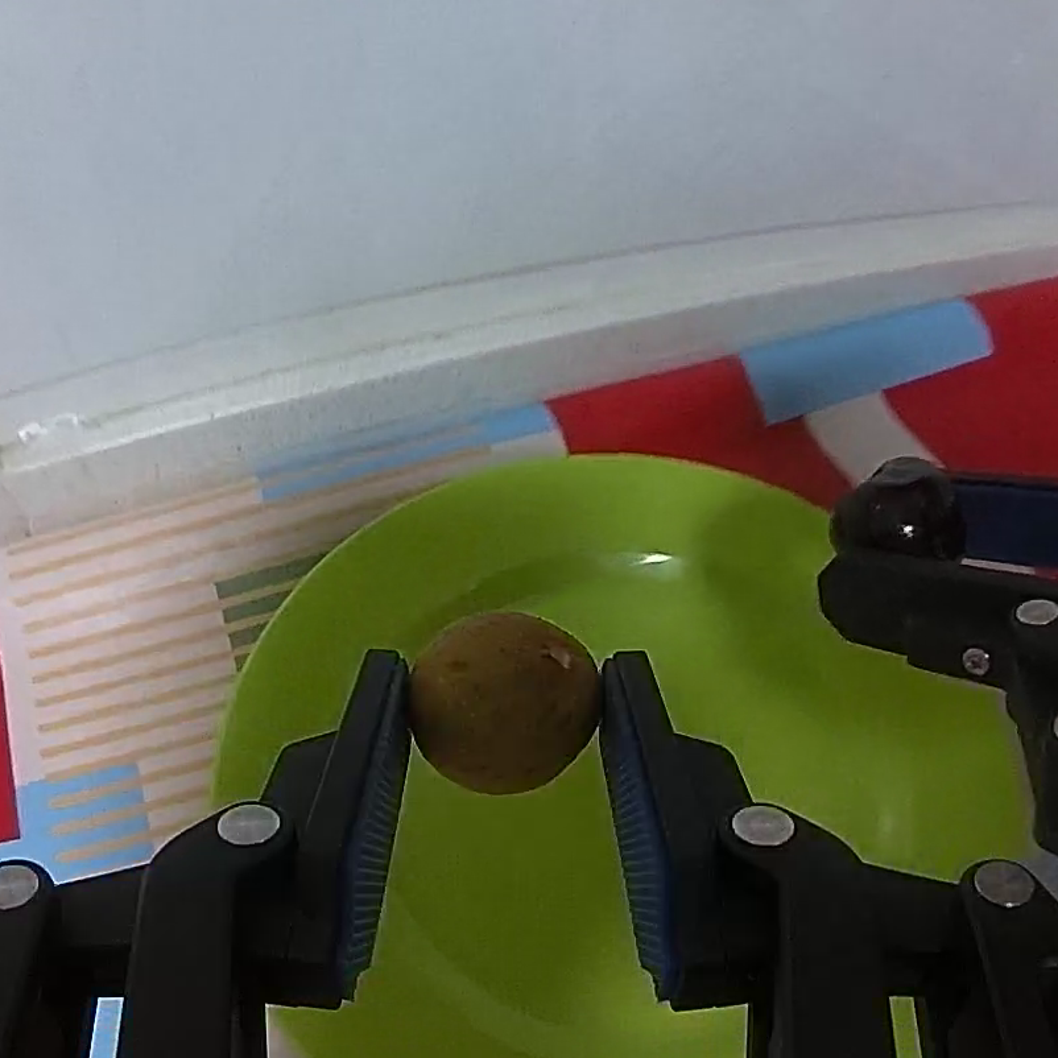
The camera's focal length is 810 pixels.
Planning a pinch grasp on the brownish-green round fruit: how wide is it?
2.7 centimetres, roughly.
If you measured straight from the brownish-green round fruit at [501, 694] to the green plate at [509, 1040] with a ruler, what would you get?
My estimate is 11.1 centimetres.
